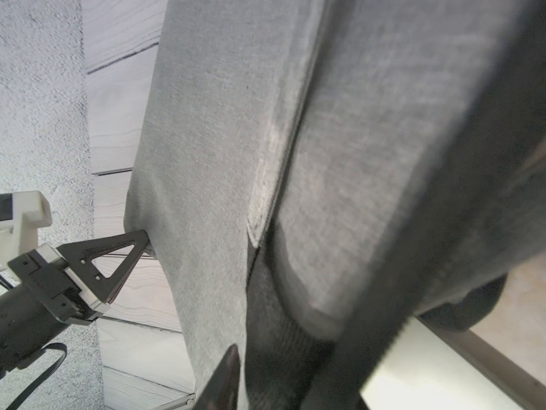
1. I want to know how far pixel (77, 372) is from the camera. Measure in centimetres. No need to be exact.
about 49 cm
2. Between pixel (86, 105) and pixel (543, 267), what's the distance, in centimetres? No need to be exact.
about 47 cm
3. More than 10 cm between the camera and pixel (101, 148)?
yes
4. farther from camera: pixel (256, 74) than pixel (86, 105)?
no
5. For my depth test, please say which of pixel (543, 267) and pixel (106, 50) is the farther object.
pixel (106, 50)
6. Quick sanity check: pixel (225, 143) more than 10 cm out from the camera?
yes
